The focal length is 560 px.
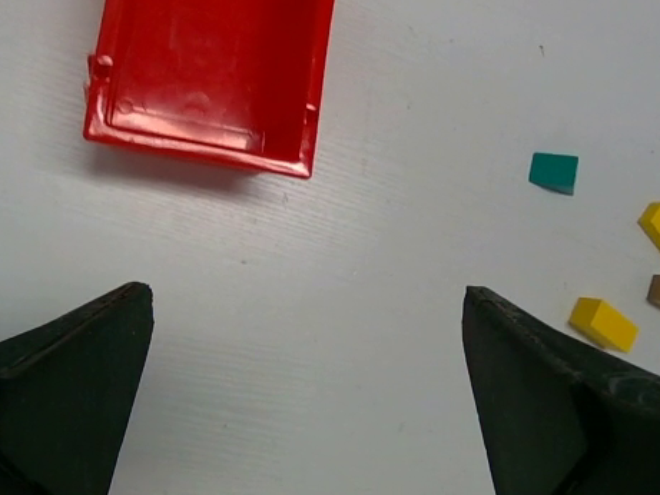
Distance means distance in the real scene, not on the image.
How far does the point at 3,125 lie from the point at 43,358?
11.25 inches

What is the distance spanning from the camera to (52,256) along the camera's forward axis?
1.100ft

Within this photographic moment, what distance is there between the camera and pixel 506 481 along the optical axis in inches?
4.47

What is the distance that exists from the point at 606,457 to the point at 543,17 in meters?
0.476

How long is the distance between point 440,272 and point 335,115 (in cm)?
14.4

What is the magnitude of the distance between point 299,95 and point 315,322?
0.160 metres

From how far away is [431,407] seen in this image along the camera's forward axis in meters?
0.434

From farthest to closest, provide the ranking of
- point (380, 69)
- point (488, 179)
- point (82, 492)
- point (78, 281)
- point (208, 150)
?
1. point (488, 179)
2. point (380, 69)
3. point (78, 281)
4. point (208, 150)
5. point (82, 492)

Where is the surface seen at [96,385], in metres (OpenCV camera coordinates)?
(-0.048, 0.028, 0.116)

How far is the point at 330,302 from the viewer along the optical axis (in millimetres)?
402

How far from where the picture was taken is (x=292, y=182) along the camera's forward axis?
1.282ft

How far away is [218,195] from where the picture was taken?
0.372m

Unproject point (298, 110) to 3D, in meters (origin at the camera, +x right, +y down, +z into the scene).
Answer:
(-0.018, -0.078, 0.321)

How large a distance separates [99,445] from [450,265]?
352 millimetres

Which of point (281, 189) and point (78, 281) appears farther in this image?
point (281, 189)

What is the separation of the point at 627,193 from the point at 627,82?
10.1 centimetres

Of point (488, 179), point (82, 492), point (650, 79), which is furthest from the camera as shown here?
point (650, 79)

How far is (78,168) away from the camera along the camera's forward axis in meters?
0.340

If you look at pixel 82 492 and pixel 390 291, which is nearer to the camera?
pixel 82 492

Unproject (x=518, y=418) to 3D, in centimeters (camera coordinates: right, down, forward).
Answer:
(3.5, 3.2, 10.6)

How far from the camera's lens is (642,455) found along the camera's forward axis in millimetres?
65

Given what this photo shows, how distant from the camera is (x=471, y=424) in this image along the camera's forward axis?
1.467 ft

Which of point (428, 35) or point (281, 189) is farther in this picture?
point (428, 35)
